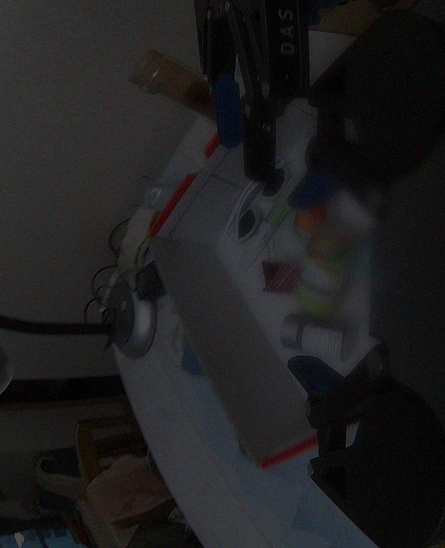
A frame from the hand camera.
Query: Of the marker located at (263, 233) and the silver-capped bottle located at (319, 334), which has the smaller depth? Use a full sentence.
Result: Of the marker located at (263, 233) and the silver-capped bottle located at (319, 334), nearest the camera position is the silver-capped bottle.
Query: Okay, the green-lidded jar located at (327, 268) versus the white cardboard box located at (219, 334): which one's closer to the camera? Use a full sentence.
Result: In the depth comparison of the green-lidded jar located at (327, 268) and the white cardboard box located at (219, 334), the closer one is the green-lidded jar.
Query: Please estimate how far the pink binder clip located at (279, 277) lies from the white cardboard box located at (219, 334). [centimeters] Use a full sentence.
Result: The pink binder clip located at (279, 277) and the white cardboard box located at (219, 334) sit about 8.4 centimetres from each other.
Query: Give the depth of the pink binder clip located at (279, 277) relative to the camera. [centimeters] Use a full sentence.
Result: The distance between the lens and the pink binder clip located at (279, 277) is 27.4 centimetres.
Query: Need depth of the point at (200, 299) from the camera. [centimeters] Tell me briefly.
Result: The camera depth at the point at (200, 299) is 30.9 centimetres.
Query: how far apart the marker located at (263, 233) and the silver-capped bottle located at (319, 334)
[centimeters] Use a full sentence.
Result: The distance of the marker located at (263, 233) from the silver-capped bottle located at (319, 334) is about 14.1 centimetres.
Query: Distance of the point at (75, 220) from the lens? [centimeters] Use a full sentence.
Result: The point at (75, 220) has a depth from the camera of 57.9 centimetres.
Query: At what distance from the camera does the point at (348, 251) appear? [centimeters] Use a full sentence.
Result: The point at (348, 251) appears at a camera distance of 22.0 centimetres.
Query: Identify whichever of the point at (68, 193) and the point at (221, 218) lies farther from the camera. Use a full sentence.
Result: Measured from the camera, the farther of the point at (68, 193) and the point at (221, 218) is the point at (68, 193).
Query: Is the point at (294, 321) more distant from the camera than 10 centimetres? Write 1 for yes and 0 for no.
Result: 1
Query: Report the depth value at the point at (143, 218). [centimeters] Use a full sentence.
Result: Seen from the camera, the point at (143, 218) lies at a depth of 54.8 centimetres.
